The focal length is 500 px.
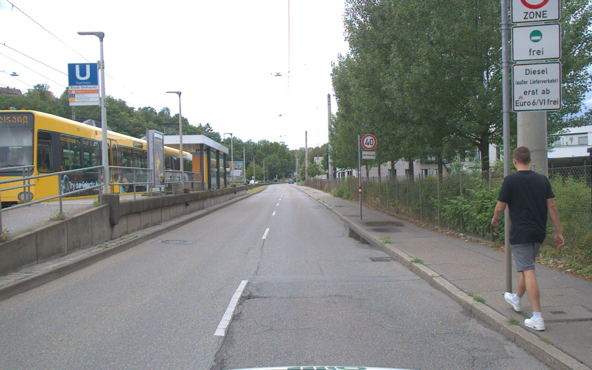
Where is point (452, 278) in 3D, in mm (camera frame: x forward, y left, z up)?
(7693, -2345, -1421)

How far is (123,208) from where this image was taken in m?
12.8

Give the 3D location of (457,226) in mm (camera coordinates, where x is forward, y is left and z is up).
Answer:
(14305, -4490, -1215)

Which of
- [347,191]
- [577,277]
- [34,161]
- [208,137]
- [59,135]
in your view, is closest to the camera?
[577,277]

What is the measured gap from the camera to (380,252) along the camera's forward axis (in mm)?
11503

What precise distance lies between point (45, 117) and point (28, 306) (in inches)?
372

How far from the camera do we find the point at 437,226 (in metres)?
15.4

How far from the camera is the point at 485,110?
13.9 m

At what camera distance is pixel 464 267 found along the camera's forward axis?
334 inches

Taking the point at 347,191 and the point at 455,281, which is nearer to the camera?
the point at 455,281

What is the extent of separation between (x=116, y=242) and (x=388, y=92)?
8.98m

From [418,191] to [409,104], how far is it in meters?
4.35

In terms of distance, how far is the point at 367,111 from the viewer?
695 inches

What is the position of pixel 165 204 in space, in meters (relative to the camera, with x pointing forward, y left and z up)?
(17.09, 4.66, -0.75)

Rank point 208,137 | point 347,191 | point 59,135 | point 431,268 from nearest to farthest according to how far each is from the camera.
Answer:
point 431,268, point 59,135, point 208,137, point 347,191

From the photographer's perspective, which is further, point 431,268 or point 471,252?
point 471,252

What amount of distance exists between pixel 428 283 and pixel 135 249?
7.09 metres

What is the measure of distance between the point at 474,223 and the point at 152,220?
970 centimetres

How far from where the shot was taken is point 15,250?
25.9 feet

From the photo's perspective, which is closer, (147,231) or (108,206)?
(108,206)

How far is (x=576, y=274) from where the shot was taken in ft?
24.6

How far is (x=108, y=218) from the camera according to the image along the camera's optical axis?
12026mm

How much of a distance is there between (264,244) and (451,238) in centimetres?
479
